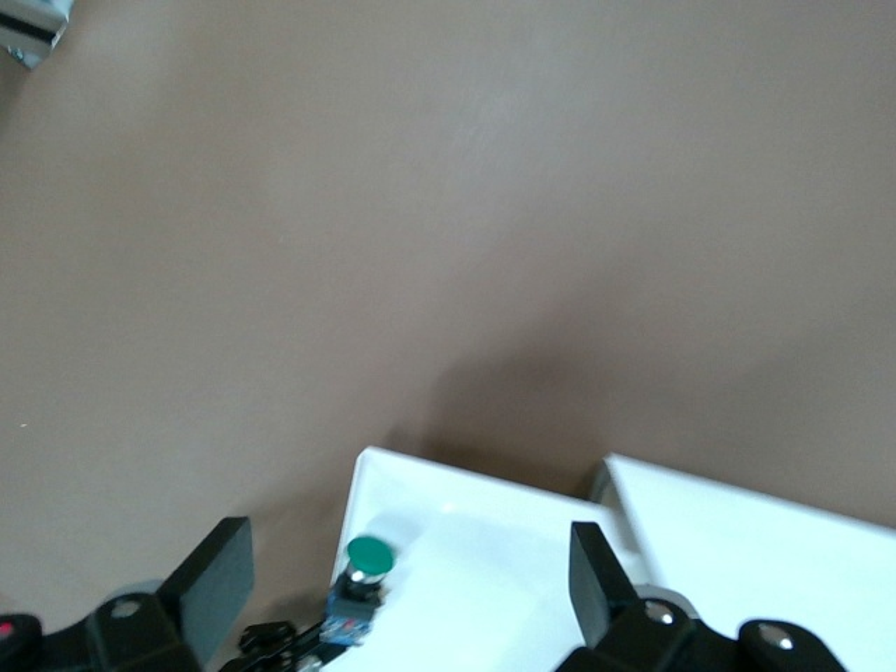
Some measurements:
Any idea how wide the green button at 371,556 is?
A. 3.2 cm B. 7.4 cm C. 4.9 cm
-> A
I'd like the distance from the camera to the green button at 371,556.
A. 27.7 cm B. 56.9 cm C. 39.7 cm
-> C
